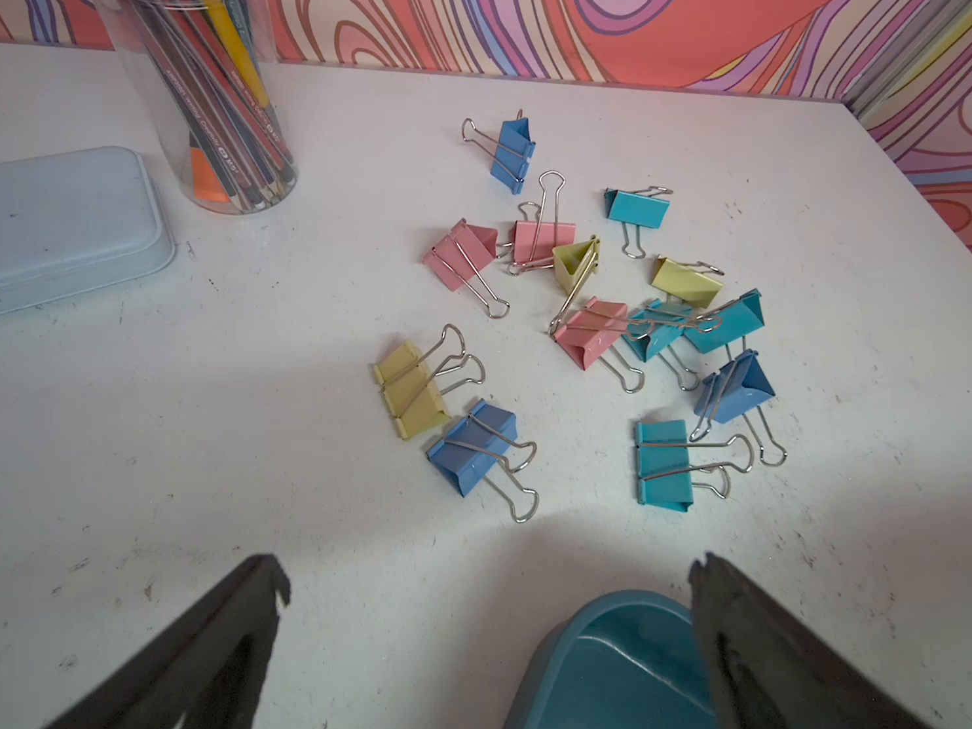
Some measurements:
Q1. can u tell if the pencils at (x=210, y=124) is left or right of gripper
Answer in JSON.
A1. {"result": "left"}

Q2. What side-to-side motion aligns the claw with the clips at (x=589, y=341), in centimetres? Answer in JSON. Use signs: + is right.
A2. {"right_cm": 7.7}

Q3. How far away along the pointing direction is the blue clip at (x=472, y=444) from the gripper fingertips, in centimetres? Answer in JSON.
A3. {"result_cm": 14.8}

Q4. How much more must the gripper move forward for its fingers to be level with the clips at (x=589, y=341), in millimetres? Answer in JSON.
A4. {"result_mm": 214}

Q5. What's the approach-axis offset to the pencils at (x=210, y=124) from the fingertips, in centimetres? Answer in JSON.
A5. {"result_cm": 24.3}

